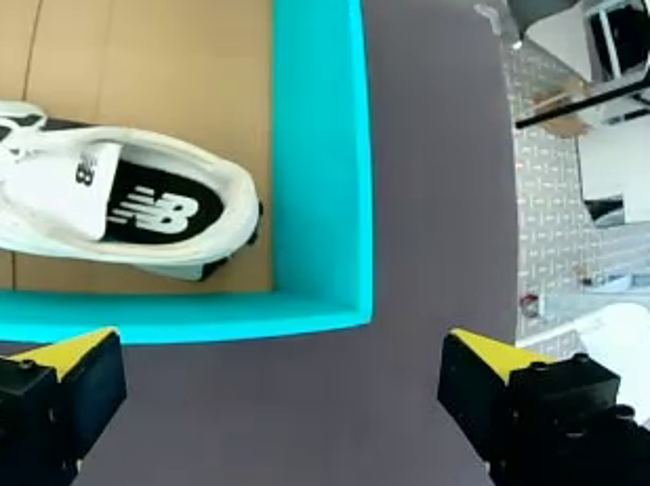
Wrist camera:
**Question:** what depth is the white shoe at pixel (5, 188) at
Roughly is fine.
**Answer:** approximately 20 centimetres

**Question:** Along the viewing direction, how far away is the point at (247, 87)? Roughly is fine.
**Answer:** approximately 35 centimetres

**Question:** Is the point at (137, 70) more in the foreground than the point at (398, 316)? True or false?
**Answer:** true

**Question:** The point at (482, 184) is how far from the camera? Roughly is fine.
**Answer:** approximately 49 centimetres

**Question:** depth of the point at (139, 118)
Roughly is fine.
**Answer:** approximately 31 centimetres

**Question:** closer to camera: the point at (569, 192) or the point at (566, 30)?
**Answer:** the point at (566, 30)

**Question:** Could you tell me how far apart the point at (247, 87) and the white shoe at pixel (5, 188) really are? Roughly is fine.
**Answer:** approximately 22 centimetres

